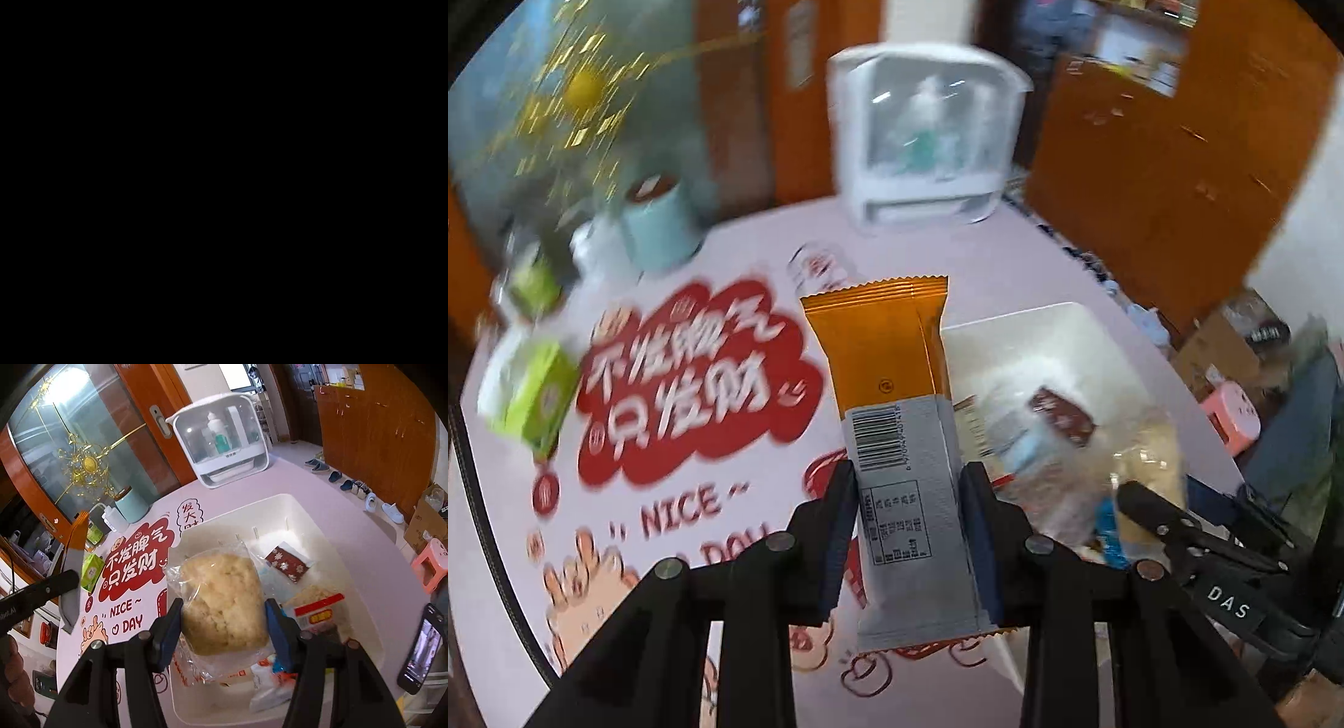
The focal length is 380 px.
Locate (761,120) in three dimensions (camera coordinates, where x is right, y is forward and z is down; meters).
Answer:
(-0.232, 0.516, -0.418)

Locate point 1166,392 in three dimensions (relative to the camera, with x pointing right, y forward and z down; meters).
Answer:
(0.382, 0.433, 0.036)

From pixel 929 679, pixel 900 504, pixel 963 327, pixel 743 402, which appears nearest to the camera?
pixel 900 504

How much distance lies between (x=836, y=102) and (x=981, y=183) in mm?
265

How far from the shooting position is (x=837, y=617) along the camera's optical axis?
0.265m

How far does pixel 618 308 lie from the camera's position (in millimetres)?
463

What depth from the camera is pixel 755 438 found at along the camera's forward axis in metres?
0.362

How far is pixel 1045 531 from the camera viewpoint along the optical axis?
0.241 m

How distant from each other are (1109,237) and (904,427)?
2091 millimetres

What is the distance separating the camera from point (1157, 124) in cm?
115.6

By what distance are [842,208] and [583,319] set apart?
49.2 cm

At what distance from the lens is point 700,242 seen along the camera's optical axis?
56.1 centimetres

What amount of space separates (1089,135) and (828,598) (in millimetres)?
2203

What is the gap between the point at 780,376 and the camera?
41.0cm

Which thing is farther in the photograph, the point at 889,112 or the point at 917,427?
the point at 889,112

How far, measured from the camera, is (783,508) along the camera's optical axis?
32.0 centimetres

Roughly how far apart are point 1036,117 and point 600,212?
287.1 cm

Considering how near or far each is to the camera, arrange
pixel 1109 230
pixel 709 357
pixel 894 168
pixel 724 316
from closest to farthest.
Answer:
pixel 709 357, pixel 724 316, pixel 894 168, pixel 1109 230

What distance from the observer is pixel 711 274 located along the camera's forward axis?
511 millimetres

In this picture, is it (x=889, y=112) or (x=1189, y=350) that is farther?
(x=1189, y=350)

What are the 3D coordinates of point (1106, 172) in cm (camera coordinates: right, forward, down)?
(108.6, 154.8, -101.2)

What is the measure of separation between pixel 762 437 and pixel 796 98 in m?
0.535
